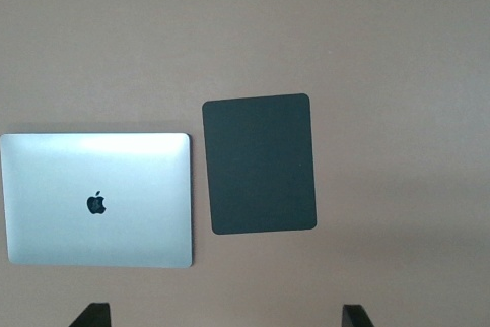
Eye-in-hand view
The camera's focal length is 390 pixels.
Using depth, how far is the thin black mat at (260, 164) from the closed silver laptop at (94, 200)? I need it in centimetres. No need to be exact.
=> 27
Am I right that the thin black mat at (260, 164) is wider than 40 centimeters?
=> no
